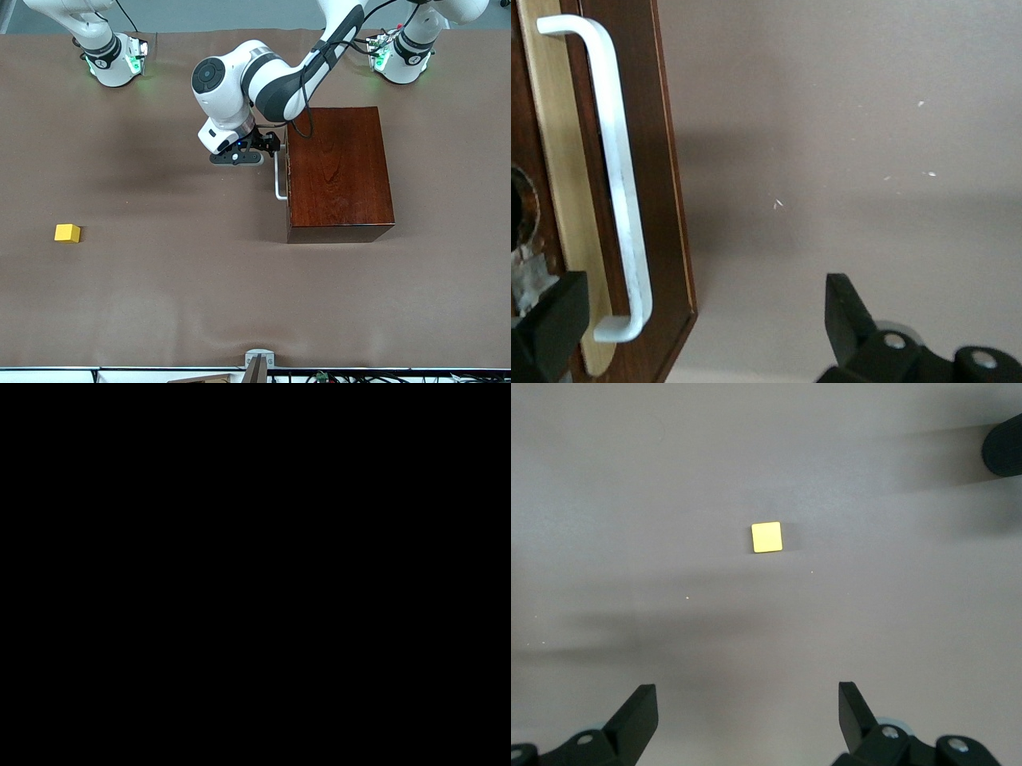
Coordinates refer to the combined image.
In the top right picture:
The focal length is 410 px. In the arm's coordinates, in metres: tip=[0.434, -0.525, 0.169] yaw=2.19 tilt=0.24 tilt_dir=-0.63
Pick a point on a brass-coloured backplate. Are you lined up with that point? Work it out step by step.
Brass-coloured backplate: pixel (553, 159)
Going straight down, the gripper lands at: (770, 181)
Gap right in the picture ≈ -0.079 m
Gap up in the picture ≈ 0.051 m
Picture right, in the arm's axes = (cos(yaw), sin(yaw)) = (cos(2.19), sin(2.19)) = (-0.580, 0.814)
Picture up, in the arm's axes = (-sin(yaw), cos(yaw)) = (-0.814, -0.580)
Move = gap right × picture right + gap up × picture up = -0.079 × (-0.580, 0.814) + 0.051 × (-0.814, -0.580) = (0.004, -0.094) m
Target = tip + move = (0.434, -0.525) + (0.004, -0.094) = (0.438, -0.619) m
Distance to move = √(0.004² + (-0.094)²) = 0.094 m
Lined up (within 0.02 m)? 0.094 ≥ 0.02, so no
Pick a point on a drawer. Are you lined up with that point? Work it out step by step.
Drawer: pixel (620, 149)
Going straight down, the gripper lands at: (770, 181)
Gap right in the picture ≈ -0.049 m
Gap up in the picture ≈ 0.055 m
Picture right, in the arm's axes = (cos(yaw), sin(yaw)) = (cos(2.19), sin(2.19)) = (-0.580, 0.814)
Picture up, in the arm's axes = (-sin(yaw), cos(yaw)) = (-0.814, -0.580)
Move = gap right × picture right + gap up × picture up = -0.049 × (-0.580, 0.814) + 0.055 × (-0.814, -0.580) = (-0.016, -0.072) m
Target = tip + move = (0.434, -0.525) + (-0.016, -0.072) = (0.418, -0.597) m
Distance to move = √((-0.016)² + (-0.072)²) = 0.074 m
Lined up (within 0.02 m)? 0.074 ≥ 0.02, so no
